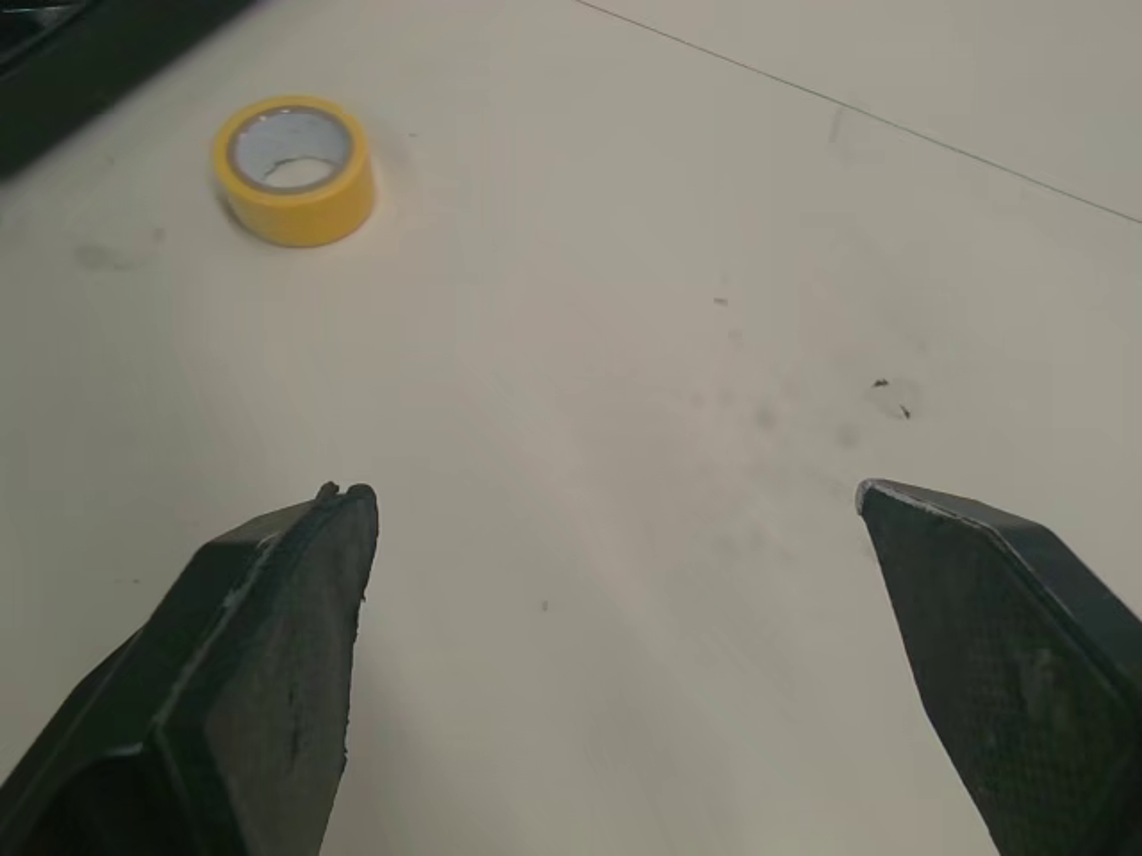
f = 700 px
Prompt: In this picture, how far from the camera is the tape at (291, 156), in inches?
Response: 9.3in or so.

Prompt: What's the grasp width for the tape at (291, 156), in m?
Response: 0.045m wide.

